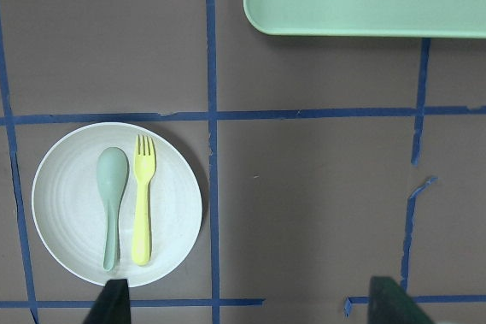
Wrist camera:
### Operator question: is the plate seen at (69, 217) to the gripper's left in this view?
Yep.

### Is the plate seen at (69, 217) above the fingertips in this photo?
Yep.

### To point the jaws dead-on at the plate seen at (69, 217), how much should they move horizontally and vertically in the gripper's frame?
0.203 m left, then 0.063 m down.

